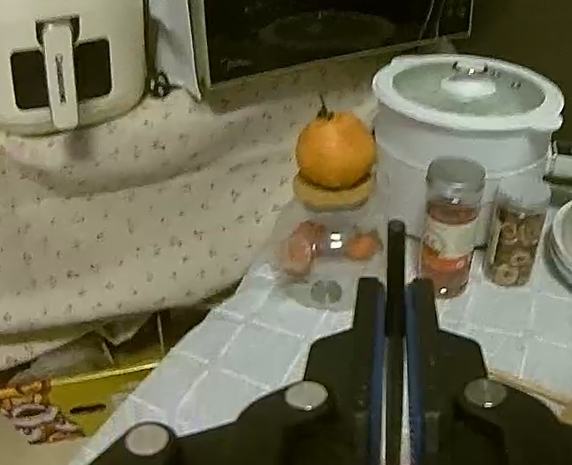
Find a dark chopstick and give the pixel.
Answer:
[393, 300]

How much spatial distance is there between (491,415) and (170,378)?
0.448 m

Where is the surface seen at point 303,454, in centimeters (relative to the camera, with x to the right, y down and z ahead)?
(0.1, 3.4, 7.3)

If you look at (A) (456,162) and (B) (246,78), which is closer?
(A) (456,162)

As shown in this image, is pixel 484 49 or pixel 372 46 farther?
pixel 484 49

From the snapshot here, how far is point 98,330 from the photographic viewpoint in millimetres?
748

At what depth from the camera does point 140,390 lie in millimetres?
469

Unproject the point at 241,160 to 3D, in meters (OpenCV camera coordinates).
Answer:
(-0.065, -0.102, 0.727)

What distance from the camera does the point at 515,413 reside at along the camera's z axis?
0.070 metres

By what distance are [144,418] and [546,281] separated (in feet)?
1.500

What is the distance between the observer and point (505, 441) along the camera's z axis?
0.215ft

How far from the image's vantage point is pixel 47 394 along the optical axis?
2.058 ft

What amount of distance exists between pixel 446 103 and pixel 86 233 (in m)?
0.485

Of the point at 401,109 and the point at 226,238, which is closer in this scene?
the point at 401,109

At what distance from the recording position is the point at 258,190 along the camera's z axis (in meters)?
0.752

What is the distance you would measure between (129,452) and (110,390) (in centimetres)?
65.6

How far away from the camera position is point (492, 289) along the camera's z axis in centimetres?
54.2

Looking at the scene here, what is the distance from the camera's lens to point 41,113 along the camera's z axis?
1.861ft
